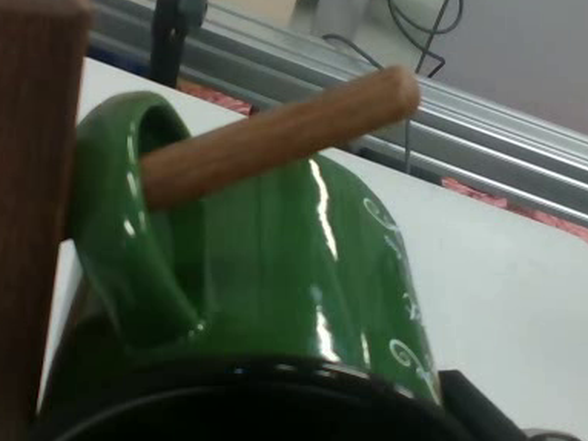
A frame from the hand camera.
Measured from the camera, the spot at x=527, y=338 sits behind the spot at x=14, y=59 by 455 millimeters.
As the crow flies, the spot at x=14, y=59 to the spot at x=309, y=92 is 724 millimeters.
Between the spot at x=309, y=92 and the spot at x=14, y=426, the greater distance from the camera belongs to the spot at x=309, y=92.
